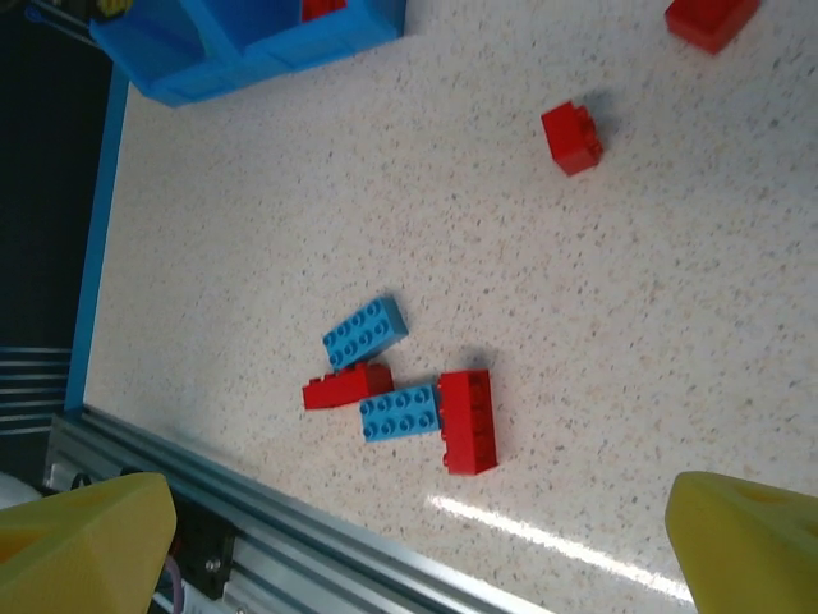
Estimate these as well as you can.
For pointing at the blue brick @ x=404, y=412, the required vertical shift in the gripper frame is down.
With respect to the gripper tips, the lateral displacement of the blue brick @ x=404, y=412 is 0.007 m to the left.
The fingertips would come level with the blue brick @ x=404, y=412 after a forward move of 0.211 m.
